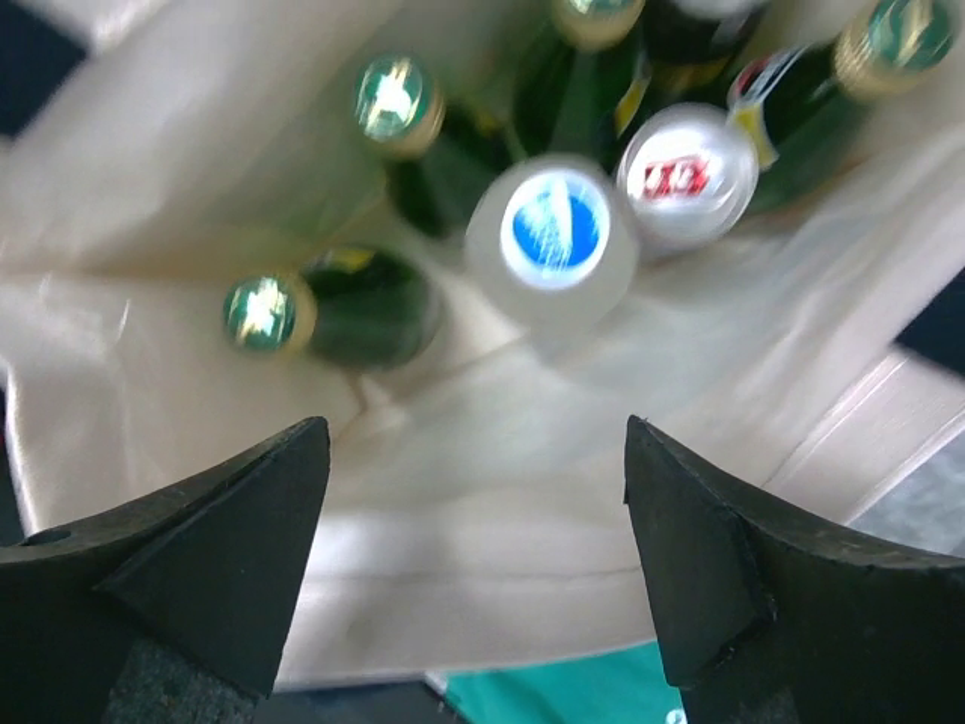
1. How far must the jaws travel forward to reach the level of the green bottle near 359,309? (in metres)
0.093 m
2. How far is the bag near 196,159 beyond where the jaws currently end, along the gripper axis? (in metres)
0.091 m
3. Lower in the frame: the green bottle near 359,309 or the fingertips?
the fingertips
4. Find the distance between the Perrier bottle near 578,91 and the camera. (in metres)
0.233 m
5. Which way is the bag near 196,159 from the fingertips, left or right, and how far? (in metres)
left by 0.092 m
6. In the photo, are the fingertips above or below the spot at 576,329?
below
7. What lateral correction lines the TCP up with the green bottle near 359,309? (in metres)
left by 0.052 m
